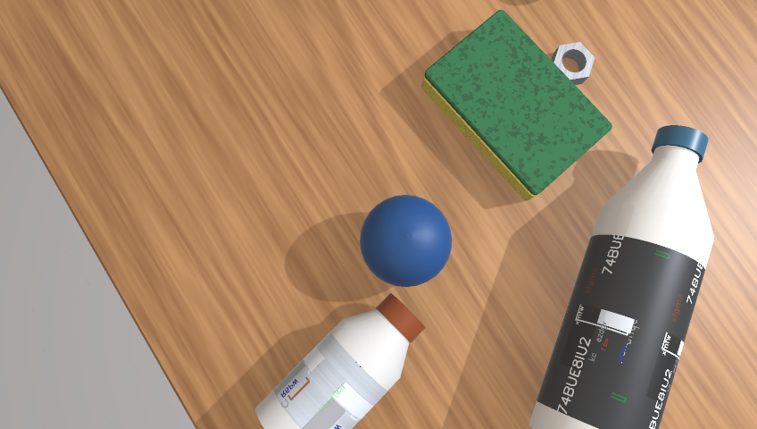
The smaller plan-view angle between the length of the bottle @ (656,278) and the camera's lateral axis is 69°.
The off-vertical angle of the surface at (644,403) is 74°.
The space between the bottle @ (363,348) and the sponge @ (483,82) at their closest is 0.109 m.
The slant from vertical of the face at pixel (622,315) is 63°.
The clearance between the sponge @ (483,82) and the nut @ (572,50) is 0.006 m.
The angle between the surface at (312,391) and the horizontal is 19°.
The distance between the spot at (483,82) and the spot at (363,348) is 0.186 m.
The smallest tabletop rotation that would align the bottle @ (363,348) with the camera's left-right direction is 45°.
